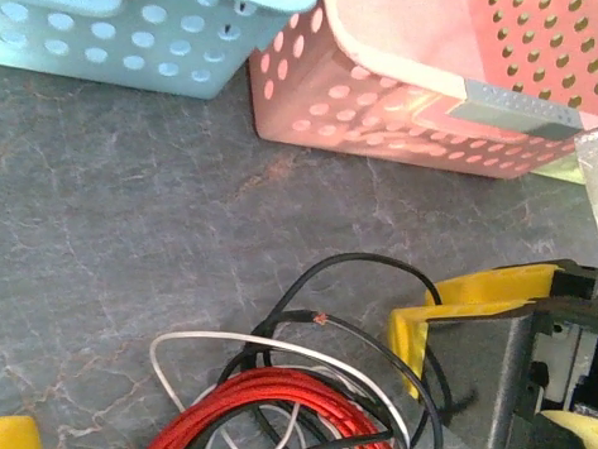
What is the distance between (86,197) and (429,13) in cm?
27.7

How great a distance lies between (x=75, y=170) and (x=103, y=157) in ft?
0.04

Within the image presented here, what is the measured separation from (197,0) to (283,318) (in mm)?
125

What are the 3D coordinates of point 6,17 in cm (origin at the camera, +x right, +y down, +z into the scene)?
(-10.0, -7.1, 16.8)

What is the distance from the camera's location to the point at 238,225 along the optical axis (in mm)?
230

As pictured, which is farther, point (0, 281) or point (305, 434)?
point (305, 434)

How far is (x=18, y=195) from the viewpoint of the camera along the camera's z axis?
185 millimetres

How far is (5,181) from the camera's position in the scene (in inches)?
7.26

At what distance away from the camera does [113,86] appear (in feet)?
0.72

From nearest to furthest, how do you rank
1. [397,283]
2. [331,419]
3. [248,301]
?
[331,419] → [248,301] → [397,283]

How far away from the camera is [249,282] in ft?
0.73

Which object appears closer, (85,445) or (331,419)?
(85,445)

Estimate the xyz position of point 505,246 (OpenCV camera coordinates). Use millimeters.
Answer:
(133, 14, 327)

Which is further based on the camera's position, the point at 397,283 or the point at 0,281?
the point at 397,283

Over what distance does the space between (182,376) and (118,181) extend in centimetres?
8.5

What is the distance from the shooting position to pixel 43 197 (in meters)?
0.19

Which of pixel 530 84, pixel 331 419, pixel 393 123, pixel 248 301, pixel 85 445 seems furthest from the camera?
pixel 530 84

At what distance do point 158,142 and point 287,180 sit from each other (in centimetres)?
6.6

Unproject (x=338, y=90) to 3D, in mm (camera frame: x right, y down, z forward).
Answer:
(16, -55, 209)

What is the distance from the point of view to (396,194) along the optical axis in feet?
0.95

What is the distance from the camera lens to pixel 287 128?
241mm

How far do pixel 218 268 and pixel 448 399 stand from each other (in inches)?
4.27

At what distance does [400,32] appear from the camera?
33.7cm
